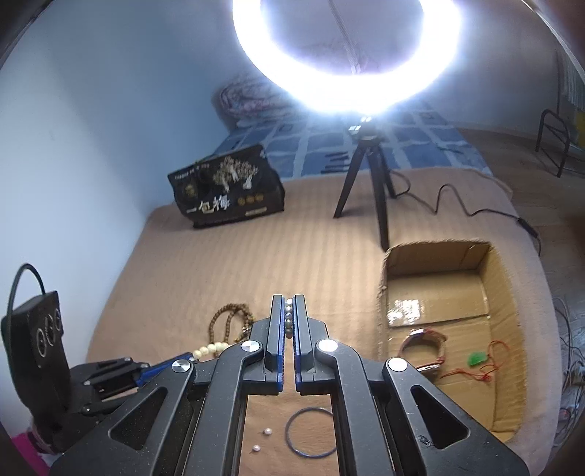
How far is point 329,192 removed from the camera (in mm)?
465

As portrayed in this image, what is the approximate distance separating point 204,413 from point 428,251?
295 mm

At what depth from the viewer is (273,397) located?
237 mm

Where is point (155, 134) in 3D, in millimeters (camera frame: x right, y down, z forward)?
(-466, -381, 626)

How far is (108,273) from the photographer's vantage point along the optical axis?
1.565 ft

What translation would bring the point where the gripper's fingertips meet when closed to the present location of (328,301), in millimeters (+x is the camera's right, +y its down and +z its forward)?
(56, 46, 180)

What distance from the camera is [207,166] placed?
1.356 feet

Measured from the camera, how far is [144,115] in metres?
0.564

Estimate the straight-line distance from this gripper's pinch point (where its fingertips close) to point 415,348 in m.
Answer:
0.203

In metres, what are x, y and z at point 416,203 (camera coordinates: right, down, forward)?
(0.245, -0.075, 0.375)

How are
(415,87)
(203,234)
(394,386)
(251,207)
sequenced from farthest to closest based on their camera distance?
(203,234), (251,207), (415,87), (394,386)

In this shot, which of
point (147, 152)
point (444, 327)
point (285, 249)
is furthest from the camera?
point (147, 152)

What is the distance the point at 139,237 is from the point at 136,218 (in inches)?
2.36

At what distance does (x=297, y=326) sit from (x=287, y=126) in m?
0.919

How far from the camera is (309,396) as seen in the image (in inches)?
8.97

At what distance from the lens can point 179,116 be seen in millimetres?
722

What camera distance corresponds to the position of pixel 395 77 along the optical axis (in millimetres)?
182

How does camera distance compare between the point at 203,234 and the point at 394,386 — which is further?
the point at 203,234

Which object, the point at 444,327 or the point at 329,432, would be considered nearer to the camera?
the point at 329,432

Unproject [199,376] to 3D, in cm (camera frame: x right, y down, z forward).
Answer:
(-3.1, 4.7, 6.5)

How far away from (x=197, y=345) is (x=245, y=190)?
30.2 centimetres

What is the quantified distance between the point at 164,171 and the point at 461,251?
0.851 m

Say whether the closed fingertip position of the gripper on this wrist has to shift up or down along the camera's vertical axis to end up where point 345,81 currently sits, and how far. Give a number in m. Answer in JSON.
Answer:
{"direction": "up", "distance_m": 0.228}

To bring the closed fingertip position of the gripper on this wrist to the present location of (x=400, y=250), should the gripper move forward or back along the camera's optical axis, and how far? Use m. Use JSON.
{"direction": "forward", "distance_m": 0.132}

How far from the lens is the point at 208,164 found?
1.347 feet

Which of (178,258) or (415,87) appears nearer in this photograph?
(415,87)

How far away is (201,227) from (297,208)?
24.0 cm
